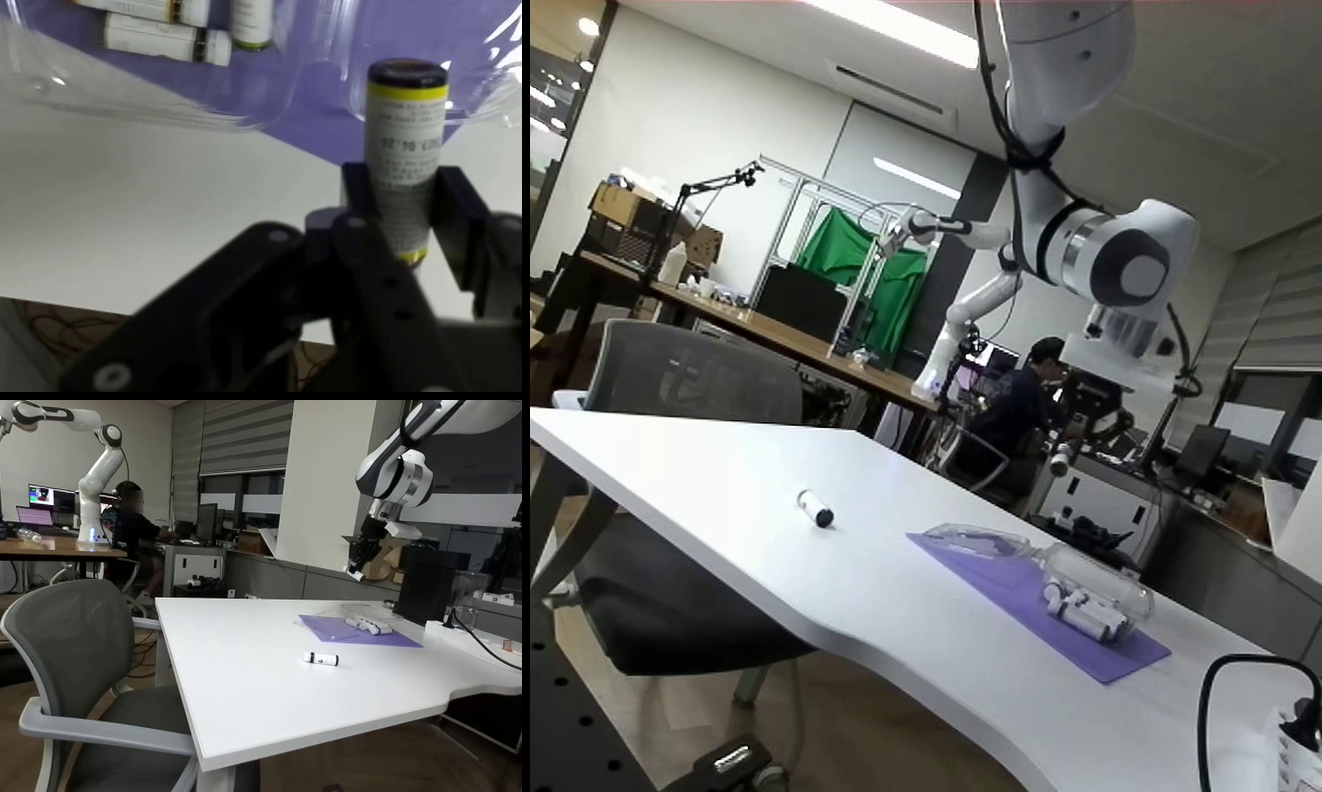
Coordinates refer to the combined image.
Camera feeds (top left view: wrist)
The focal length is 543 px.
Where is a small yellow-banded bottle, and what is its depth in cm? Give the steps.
Location: (406, 131)
Edges: (363, 160), (438, 164)
Size in pixels = √((438 − 363)² + (164 − 160)²) = 75 px
Actual size ≈ 2.2 cm
Distance = focal length × actual size / size in pixels = 543 × 2.2 / 75 = 15.9 cm
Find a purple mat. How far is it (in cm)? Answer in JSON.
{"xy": [315, 131], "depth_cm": 39.1}
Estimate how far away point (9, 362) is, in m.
1.340
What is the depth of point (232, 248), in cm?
11.5
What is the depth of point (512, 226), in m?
0.127
